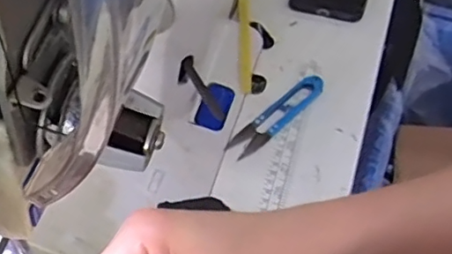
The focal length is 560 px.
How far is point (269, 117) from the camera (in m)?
0.51
